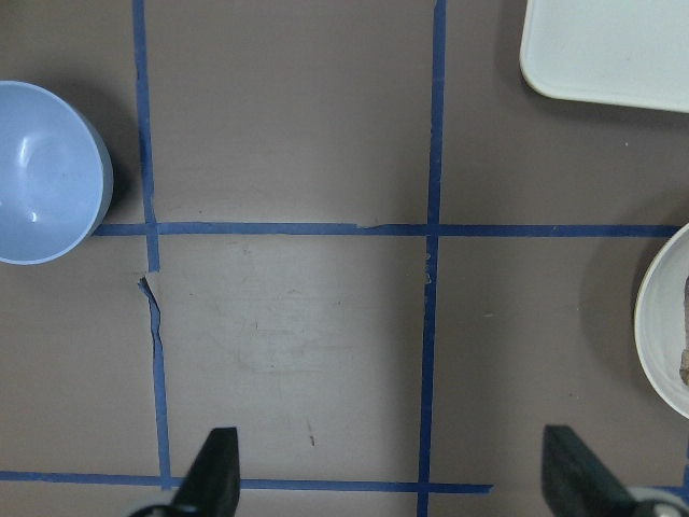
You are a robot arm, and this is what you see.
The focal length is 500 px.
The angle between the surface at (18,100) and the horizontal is 63°.
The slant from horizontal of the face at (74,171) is 2°.
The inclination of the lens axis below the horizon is 81°.
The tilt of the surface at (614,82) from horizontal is 0°.
